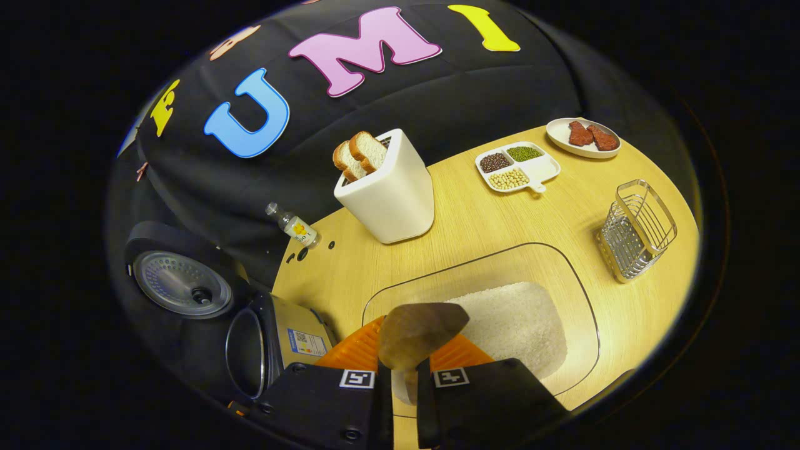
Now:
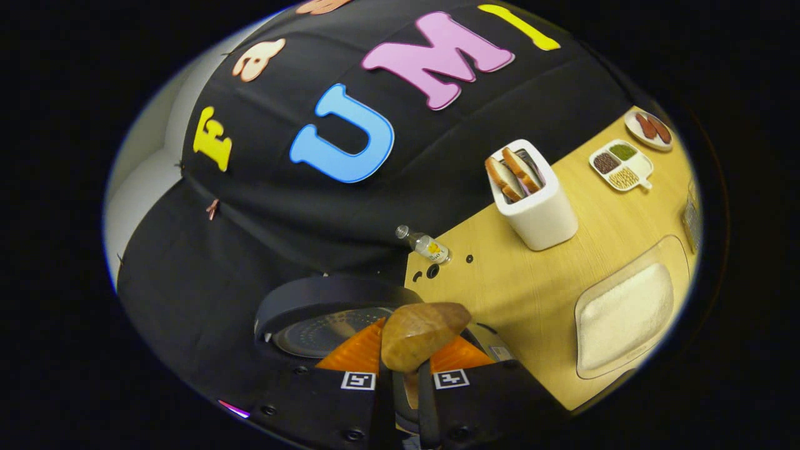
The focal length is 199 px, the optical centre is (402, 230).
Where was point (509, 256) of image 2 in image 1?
[363, 247]
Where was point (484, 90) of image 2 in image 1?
[389, 82]
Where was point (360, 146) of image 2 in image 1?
[258, 125]
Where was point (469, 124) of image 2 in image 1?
[361, 112]
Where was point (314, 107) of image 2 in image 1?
[235, 87]
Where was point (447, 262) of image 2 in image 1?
[315, 246]
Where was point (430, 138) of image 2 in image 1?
[320, 123]
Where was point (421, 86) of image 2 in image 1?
[328, 74]
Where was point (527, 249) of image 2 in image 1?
[377, 241]
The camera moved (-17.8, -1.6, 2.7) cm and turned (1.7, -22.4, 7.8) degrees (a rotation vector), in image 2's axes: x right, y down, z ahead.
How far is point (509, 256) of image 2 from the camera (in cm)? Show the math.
In image 1: (363, 247)
Lens distortion: too large to triangulate
Depth ≈ 45.3 cm
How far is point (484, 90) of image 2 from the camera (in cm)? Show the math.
In image 1: (389, 82)
Lens distortion: too large to triangulate
Depth ≈ 40.3 cm
